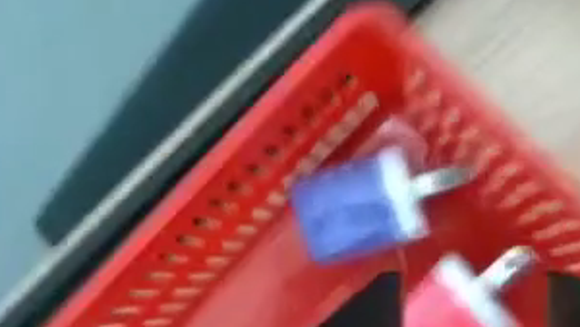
how far away is pixel (242, 86) from the camera in this shot
=> 8.2in.
Estimate how far from the lens pixel (329, 175) is.
=> 7.4in.
Say the depth of pixel (39, 74).
=> 44.7in.
How far away from the viewer does pixel (557, 68) sit?
=> 7.6in.
the depth at pixel (511, 107)?
=> 7.8in.
I'd like to know how much farther pixel (57, 122) is than pixel (314, 208) from where the camera is.
=> 36.7in.
